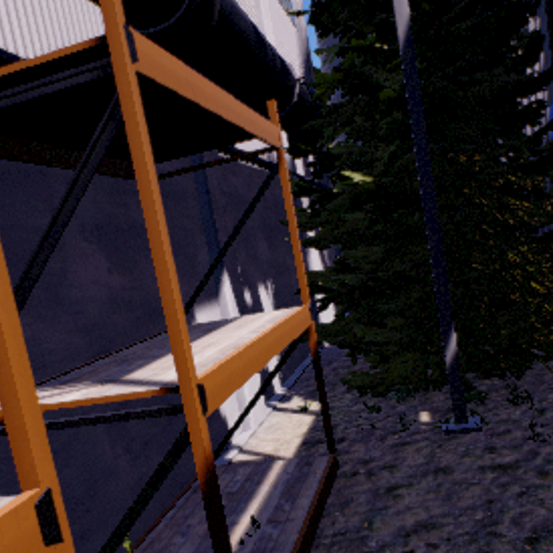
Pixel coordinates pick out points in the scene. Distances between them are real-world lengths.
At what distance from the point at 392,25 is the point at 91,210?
7455 mm

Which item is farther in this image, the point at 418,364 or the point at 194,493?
the point at 418,364

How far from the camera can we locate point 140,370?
17.0ft

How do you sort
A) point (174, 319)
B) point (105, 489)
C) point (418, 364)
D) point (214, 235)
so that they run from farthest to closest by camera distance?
point (418, 364), point (214, 235), point (105, 489), point (174, 319)

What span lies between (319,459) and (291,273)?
9.35 metres

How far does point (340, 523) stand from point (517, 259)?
5.90 m

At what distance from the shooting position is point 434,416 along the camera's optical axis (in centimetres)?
1015

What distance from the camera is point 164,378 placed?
4533mm

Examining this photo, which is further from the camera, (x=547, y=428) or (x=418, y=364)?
(x=418, y=364)

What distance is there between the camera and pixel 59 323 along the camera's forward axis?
6.10 m

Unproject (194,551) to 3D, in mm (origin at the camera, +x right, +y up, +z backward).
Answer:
(-834, -2769, -6100)

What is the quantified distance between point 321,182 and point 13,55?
67.8ft

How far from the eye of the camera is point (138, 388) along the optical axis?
4.30 m

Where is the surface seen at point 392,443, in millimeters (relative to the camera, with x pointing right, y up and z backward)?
(1629, -2446, -9192)

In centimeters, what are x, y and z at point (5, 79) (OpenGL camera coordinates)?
(-180, 126, -431)

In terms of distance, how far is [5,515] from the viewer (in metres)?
2.09

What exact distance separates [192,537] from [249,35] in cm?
666

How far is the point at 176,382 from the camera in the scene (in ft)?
14.0

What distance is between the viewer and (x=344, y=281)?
11931 millimetres

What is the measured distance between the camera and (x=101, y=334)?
6859 millimetres

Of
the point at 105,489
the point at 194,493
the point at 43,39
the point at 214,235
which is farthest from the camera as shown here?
the point at 214,235

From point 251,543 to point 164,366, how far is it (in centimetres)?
223

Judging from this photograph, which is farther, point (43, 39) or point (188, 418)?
point (43, 39)
